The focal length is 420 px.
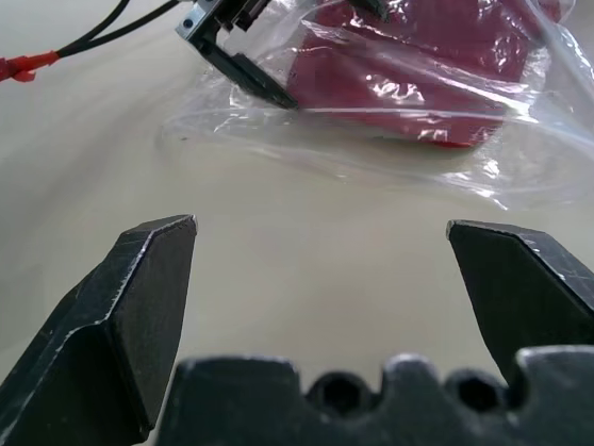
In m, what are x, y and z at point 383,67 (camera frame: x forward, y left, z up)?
(0.238, -0.050, 0.089)

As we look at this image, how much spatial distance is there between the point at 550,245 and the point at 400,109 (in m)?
0.171

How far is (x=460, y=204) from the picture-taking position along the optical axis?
0.655 feet

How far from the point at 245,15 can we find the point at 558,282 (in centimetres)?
22.8

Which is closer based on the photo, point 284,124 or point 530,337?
point 530,337

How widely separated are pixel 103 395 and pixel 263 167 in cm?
18.8

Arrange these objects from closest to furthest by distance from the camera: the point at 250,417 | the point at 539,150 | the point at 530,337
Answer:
1. the point at 250,417
2. the point at 530,337
3. the point at 539,150

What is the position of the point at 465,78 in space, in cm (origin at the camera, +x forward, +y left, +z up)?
(22.7, -9.2, 7.9)

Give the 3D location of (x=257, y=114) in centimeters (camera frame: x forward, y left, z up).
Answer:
(26.5, 2.5, 6.9)

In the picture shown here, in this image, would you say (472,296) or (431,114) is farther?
(431,114)

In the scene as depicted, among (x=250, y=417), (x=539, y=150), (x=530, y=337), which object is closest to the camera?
(x=250, y=417)

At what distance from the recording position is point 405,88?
0.759 feet

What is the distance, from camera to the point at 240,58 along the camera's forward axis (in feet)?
0.771

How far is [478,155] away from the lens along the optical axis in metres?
0.216

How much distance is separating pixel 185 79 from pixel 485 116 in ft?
0.666

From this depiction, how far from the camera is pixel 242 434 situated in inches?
1.75

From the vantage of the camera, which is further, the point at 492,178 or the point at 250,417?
the point at 492,178

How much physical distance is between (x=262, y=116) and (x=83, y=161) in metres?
0.121

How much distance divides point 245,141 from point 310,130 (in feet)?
0.132

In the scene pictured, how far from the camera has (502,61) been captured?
0.229 m

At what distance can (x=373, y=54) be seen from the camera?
0.794 feet

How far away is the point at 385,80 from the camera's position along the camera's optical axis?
0.236 m

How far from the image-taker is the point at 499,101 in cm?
22.0
